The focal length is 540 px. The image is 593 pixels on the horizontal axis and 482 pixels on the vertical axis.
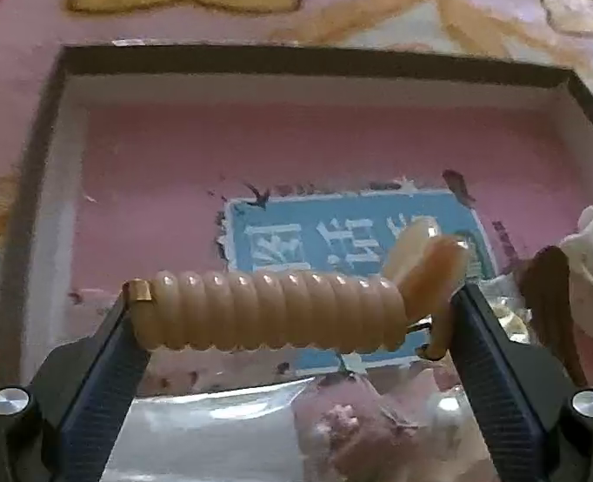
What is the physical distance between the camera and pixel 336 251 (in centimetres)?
23.3

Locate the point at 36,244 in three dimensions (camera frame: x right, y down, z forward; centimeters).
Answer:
(-10.0, 0.4, 19.1)

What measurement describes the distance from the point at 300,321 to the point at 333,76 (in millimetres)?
191

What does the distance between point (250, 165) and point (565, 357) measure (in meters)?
0.174

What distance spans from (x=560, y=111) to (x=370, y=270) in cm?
18.2

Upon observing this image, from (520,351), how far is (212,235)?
159 millimetres

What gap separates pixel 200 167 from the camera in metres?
0.248

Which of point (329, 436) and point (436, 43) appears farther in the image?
point (436, 43)

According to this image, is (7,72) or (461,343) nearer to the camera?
(461,343)

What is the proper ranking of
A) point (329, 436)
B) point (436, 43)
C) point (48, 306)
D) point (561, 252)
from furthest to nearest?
1. point (436, 43)
2. point (561, 252)
3. point (48, 306)
4. point (329, 436)

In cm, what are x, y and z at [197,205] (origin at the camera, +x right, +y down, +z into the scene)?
(-4.4, -1.5, 23.6)

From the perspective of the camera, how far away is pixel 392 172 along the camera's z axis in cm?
26.6

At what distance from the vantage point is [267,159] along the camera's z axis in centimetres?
25.7

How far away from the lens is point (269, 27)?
12.35 inches

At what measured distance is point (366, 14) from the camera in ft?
1.117

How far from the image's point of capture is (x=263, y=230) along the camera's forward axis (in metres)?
0.234

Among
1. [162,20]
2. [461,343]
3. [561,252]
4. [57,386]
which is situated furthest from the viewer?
[162,20]

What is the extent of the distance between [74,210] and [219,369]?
0.345ft

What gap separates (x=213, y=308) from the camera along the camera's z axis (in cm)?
10.9

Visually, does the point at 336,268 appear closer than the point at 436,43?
Yes

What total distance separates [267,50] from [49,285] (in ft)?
0.502

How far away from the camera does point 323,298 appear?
11.2cm

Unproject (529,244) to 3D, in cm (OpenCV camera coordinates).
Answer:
(11.8, 0.5, 25.5)
